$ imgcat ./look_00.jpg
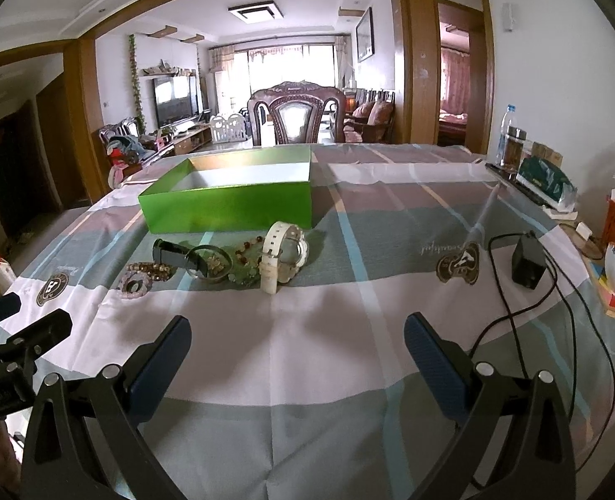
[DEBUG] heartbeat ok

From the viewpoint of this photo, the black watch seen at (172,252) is 29.3 cm away.
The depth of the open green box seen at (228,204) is 34.2 cm.
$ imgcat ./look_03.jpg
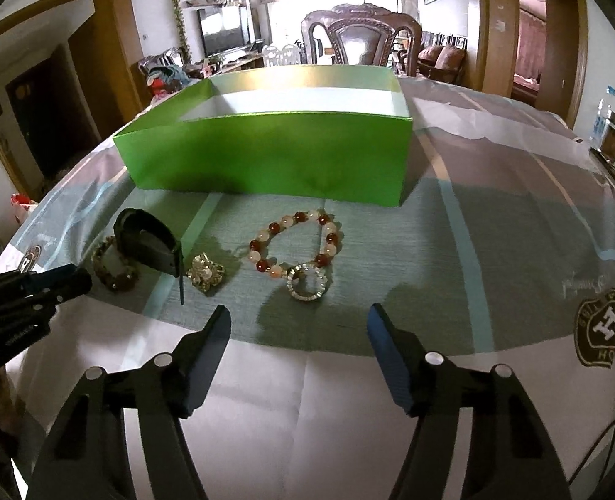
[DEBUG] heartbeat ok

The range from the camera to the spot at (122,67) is 179.0 cm.
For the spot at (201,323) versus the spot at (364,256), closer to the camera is the spot at (201,323).
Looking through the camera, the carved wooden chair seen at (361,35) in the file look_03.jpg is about 66.1 cm away.
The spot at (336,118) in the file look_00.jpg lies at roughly 102.1 cm from the camera.
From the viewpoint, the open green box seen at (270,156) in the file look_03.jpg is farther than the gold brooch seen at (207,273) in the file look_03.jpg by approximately 3.2 cm.
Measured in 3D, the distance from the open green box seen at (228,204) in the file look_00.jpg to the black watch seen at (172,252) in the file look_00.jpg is 10.4 cm.
